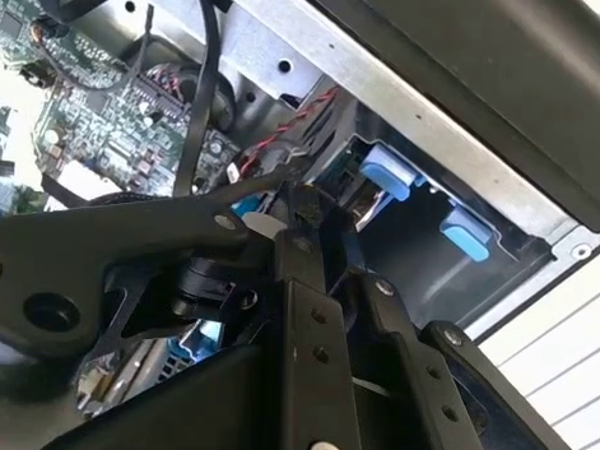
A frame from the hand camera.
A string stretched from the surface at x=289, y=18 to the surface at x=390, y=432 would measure 9.4 cm.
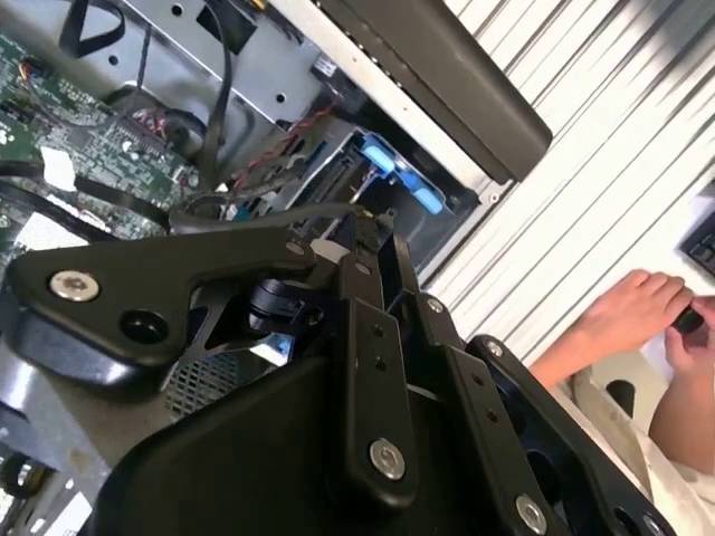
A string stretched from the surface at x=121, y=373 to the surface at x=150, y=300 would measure 1.4 cm.
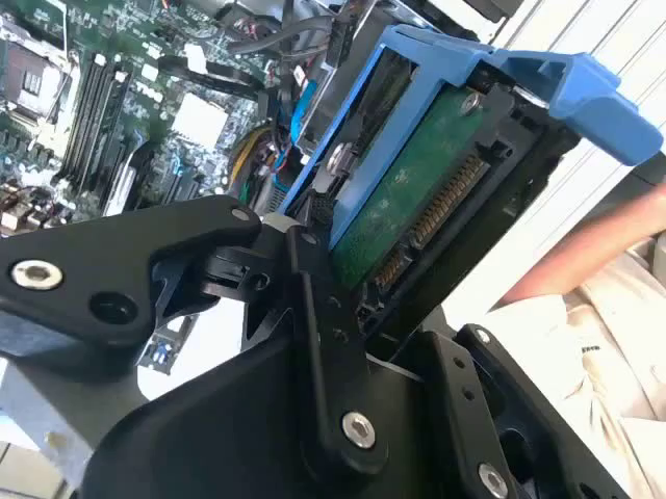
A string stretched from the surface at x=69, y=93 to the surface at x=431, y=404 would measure 46.1 cm.
